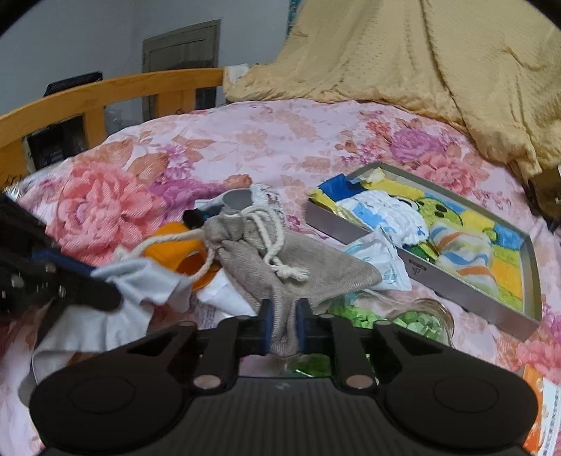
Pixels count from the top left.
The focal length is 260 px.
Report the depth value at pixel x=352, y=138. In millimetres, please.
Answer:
524 mm
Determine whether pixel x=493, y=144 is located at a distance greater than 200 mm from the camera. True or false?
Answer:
true
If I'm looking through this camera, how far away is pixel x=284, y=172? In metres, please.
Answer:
0.404 m
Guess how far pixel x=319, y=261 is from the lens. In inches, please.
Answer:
7.0 in
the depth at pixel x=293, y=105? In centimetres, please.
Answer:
58.0 cm
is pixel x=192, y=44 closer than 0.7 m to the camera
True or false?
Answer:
false
